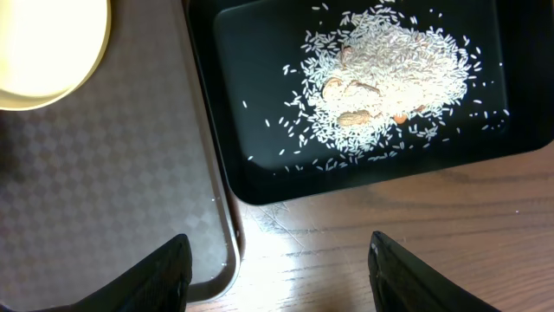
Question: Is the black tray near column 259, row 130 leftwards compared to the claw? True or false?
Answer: True.

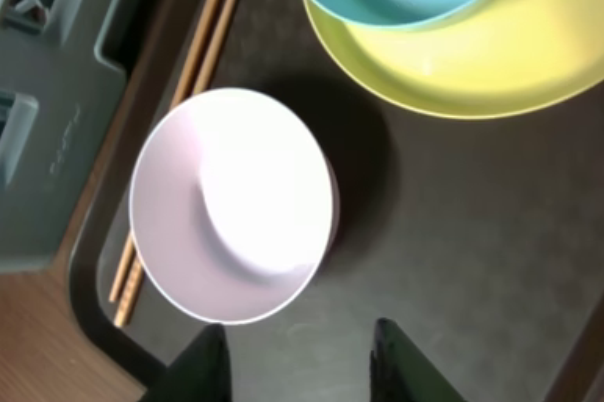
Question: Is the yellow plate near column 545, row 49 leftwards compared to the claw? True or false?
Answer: False.

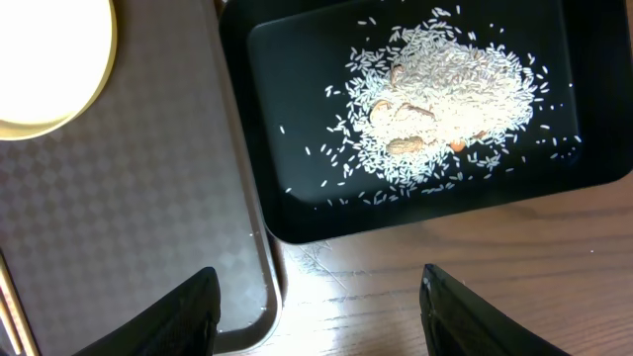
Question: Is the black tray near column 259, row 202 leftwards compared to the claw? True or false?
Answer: True.

